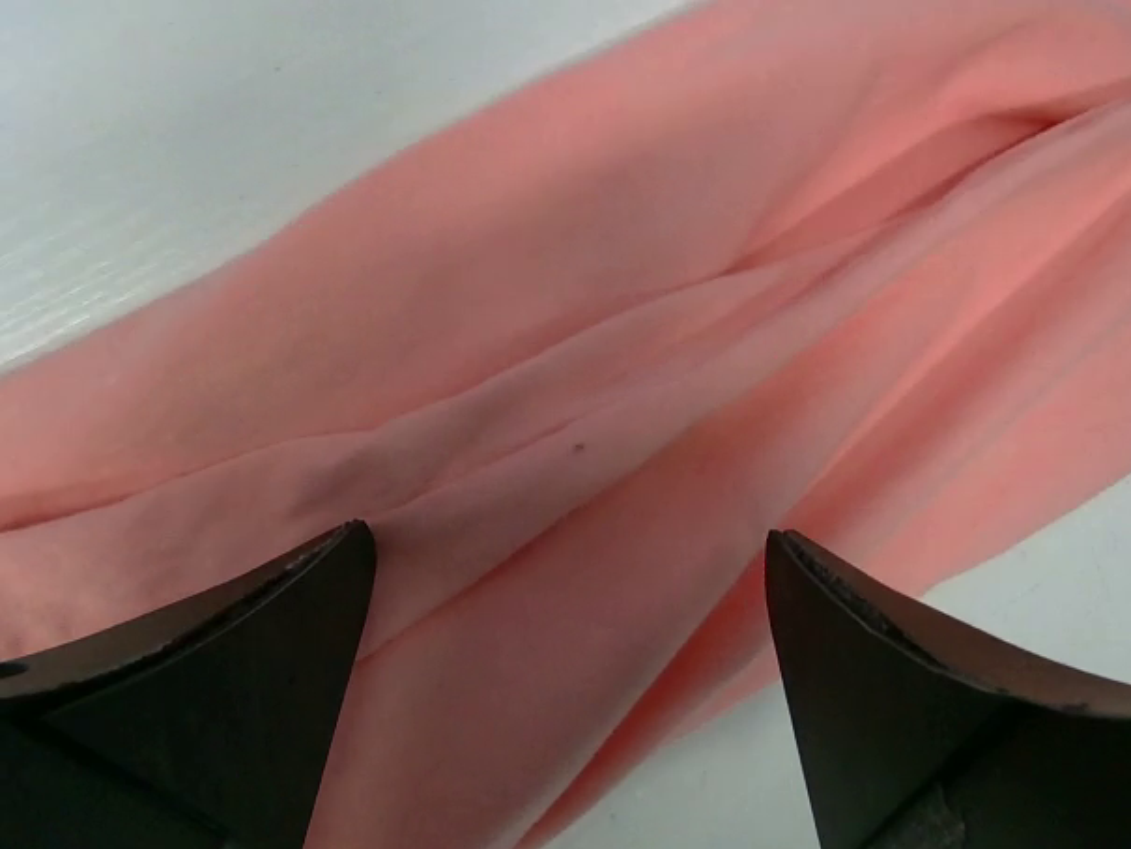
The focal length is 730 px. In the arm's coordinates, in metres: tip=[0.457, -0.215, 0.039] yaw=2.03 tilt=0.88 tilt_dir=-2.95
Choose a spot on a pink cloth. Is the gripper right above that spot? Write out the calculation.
Pink cloth: pixel (832, 270)
Spot straight below the gripper: (550, 530)
Error right in the image ≈ 0.071 m
Error up in the image ≈ 0.062 m
Image right, in the arm's axes = (cos(yaw), sin(yaw)) = (cos(2.03), sin(2.03)) = (-0.443, 0.896)
Image up, in the arm's axes = (-sin(yaw), cos(yaw)) = (-0.896, -0.443)
Move = error right × image right + error up × image up = 0.071 × (-0.443, 0.896) + 0.062 × (-0.896, -0.443) = (-0.087, 0.036) m
New position = tip + move = (0.457, -0.215) + (-0.087, 0.036) = (0.370, -0.179) m
Length of the move = √((-0.087)² + 0.036²) = 0.094 m
Lined up (within 0.02 m)? 0.094 ≥ 0.02, so no
